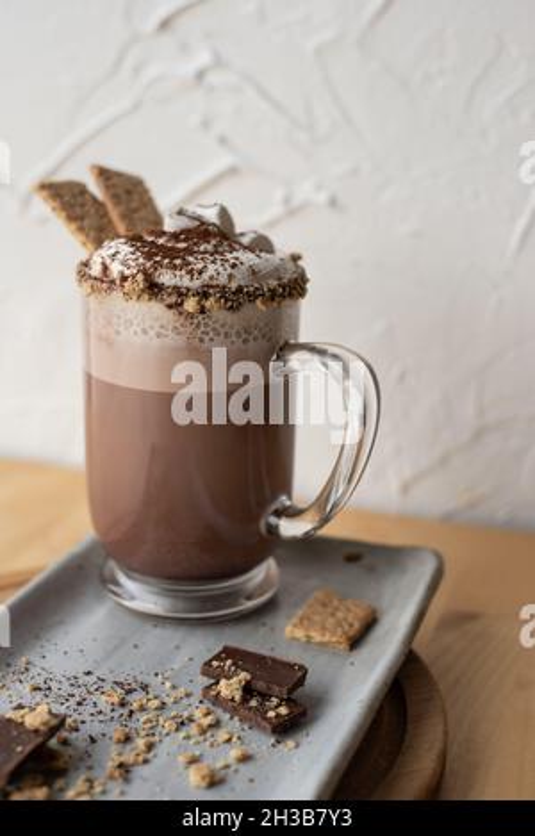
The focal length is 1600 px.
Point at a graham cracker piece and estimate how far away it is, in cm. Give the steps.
Pixel: (330, 621)
Opposite edges: (286, 628), (375, 615)
Apparent span = √((375 − 286)² + (628 − 615)²) = 90 px
Real span ≈ 3.4 cm
Distance = focal length × real span ÷ apparent span = 1600 × 3.4 ÷ 90 = 60.4 cm
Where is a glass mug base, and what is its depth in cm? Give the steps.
Pixel: (193, 592)
Opposite edges: (107, 590), (275, 592)
Apparent span = √((275 − 107)² + (592 − 590)²) = 168 px
Real span ≈ 6.5 cm
Distance = focal length × real span ÷ apparent span = 1600 × 6.5 ÷ 168 = 61.9 cm
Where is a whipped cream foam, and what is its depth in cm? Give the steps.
Pixel: (195, 264)
Opposite edges: (82, 262), (302, 268)
Apparent span = √((302 − 82)² + (268 − 262)²) = 220 px
Real span ≈ 7.9 cm
Distance = focal length × real span ÷ apparent span = 1600 × 7.9 ÷ 220 = 57.5 cm
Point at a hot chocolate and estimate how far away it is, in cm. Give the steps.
Pixel: (175, 437)
Opposite edges: (136, 177), (239, 612)
Apparent span = √((239 − 136)² + (612 − 177)²) = 447 px
Real span ≈ 16.5 cm
Distance = focal length × real span ÷ apparent span = 1600 × 16.5 ÷ 447 = 59.1 cm
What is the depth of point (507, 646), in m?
0.627
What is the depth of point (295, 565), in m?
0.660
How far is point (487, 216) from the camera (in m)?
0.685
